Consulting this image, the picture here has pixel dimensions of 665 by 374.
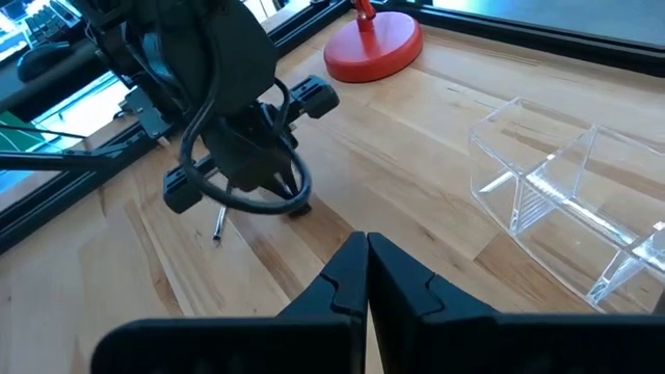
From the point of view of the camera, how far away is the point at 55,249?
1.460ft

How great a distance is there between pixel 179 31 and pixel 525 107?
336mm

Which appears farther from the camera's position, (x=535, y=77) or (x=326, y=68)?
(x=326, y=68)

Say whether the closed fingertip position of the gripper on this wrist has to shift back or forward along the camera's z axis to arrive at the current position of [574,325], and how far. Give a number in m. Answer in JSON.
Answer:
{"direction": "back", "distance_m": 0.074}

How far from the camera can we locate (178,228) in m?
0.401

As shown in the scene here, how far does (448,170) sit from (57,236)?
0.521 metres

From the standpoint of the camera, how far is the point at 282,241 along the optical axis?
344 millimetres

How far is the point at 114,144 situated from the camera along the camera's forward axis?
0.540 metres

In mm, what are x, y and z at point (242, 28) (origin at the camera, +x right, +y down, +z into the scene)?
(-56, -92, 196)

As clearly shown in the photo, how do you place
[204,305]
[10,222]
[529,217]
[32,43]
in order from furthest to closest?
1. [32,43]
2. [10,222]
3. [204,305]
4. [529,217]

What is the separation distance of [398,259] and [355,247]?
13mm

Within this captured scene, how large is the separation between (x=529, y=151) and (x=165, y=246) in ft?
1.321

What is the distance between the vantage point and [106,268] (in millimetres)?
394

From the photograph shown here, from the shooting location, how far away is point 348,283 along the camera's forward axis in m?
0.070

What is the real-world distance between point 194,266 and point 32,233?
0.317 metres

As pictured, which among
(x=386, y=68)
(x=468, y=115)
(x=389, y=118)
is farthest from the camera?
(x=386, y=68)

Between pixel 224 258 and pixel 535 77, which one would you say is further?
pixel 535 77

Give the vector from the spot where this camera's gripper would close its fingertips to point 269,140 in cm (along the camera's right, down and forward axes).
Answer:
(-6.3, -5.4, 14.7)

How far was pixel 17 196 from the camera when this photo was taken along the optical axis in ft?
1.739

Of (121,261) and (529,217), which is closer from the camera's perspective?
(529,217)

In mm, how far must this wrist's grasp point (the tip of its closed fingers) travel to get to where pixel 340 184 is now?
261

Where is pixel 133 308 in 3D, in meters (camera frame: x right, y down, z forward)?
(-0.214, 0.126, 0.347)

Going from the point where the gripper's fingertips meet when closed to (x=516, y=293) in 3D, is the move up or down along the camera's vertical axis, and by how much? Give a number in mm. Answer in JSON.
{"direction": "down", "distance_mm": 61}

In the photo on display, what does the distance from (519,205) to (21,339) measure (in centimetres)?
52.9

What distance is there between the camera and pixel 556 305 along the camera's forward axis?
0.776 feet

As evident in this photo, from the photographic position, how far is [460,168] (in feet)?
1.098

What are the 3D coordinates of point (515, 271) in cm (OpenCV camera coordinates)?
(13.7, 6.6, 26.0)
